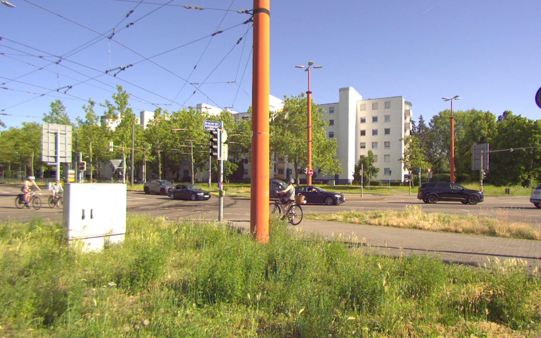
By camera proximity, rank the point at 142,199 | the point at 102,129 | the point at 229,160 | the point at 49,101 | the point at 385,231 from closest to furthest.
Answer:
the point at 385,231 → the point at 142,199 → the point at 102,129 → the point at 49,101 → the point at 229,160

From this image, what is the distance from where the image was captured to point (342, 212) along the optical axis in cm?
1363

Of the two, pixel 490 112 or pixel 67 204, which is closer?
pixel 67 204

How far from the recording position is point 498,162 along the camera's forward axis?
5781cm

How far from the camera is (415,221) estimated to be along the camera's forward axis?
11.3m

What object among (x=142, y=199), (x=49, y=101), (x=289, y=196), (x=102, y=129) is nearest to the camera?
(x=289, y=196)

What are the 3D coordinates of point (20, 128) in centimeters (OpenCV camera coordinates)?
(-4722, -738, 6288)

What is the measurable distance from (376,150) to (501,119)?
3108 cm

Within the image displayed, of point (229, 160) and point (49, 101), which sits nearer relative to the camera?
point (49, 101)

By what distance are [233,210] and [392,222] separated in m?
8.54

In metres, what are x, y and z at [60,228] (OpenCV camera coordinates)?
(-4.12, 1.12, 6.48)

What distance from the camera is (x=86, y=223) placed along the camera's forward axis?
6.75 meters

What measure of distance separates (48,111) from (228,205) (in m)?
50.2

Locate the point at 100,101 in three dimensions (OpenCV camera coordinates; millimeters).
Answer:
(-22778, -8716, 44559)

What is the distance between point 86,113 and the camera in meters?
50.8

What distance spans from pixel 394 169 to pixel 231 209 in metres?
58.9

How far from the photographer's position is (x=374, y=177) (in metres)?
66.2

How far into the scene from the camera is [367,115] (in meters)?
72.5

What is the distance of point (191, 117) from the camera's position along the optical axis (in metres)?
53.8

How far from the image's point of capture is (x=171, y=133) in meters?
62.5

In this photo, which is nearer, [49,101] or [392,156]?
[49,101]

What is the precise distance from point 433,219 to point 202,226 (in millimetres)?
7998

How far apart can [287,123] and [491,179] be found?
124ft
